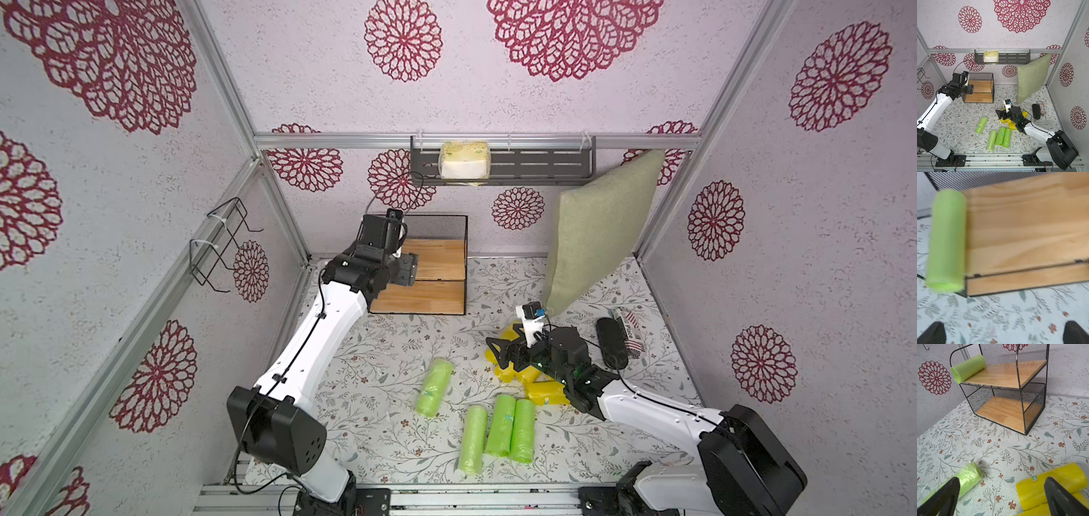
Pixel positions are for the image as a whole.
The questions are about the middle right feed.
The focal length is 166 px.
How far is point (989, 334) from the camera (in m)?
0.36
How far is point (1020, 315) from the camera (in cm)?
36.3
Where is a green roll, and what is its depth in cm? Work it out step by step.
Position in the image: (945, 240)
Opposite edges: (943, 293), (952, 189)
Span in the image = √((952 - 943)² + (293 - 189)²) = 104 px
True span ≈ 14.0 cm
Depth = focal length · true span / span in the image = 166 · 14.0 / 104 = 22.3 cm
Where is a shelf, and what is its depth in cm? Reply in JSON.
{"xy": [1042, 218], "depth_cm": 25.6}
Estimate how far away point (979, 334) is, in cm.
36.1
